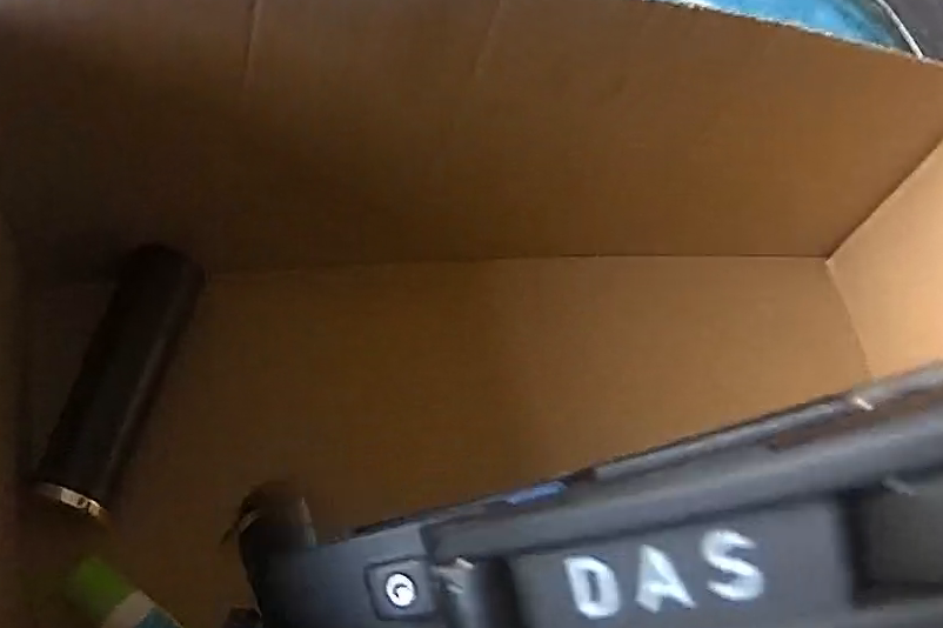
**Question:** What's the camera depth reading for the cardboard box seen at x=505, y=235? Round it.
**Answer:** Approximately 11 in.

**Question:** Estimate how far from the lens the black cylinder seen at x=158, y=282 is. Round it.
**Answer:** I'd say 10 in.

**Question:** how wide is the black cylinder seen at x=158, y=282, more than 2 in? Reply YES or NO.
**Answer:** NO

